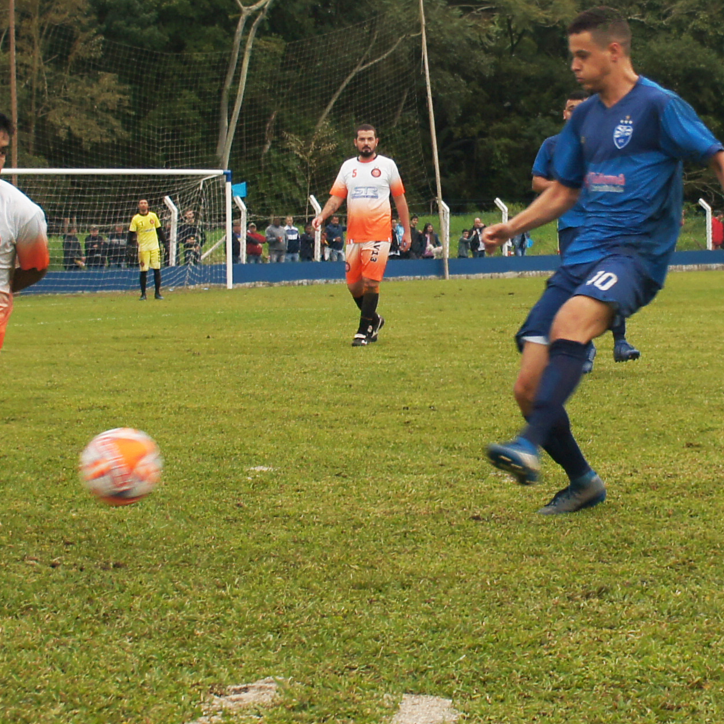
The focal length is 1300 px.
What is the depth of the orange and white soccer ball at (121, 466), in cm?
463.7
